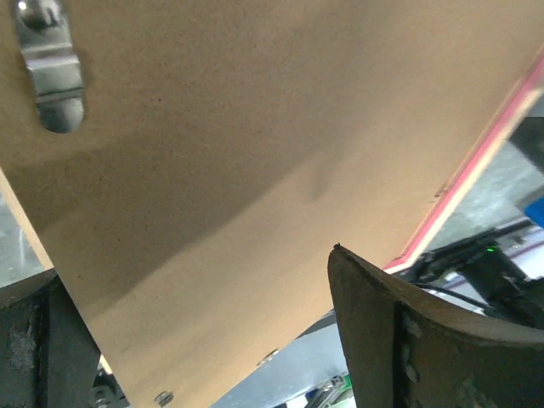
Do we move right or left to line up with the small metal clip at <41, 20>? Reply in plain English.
Left, I think.
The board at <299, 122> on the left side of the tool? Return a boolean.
false
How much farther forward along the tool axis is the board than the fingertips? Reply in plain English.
About 24 mm, forward only.
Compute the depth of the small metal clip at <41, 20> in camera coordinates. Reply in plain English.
58 mm.
